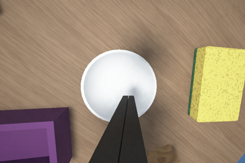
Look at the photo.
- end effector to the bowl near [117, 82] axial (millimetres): 54
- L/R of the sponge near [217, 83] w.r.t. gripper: right
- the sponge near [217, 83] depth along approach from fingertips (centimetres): 5.2
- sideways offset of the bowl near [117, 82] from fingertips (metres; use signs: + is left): 0.020
